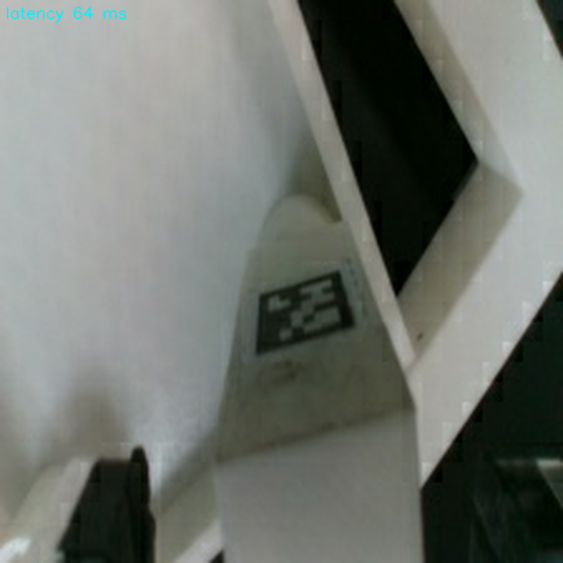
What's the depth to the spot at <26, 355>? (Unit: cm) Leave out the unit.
15
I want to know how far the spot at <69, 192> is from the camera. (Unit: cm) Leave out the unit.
14
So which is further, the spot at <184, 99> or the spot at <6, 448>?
spot at <6, 448>
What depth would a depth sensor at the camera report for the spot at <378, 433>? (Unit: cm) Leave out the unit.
7
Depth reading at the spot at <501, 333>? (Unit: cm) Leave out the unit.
12
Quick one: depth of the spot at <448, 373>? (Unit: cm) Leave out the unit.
13
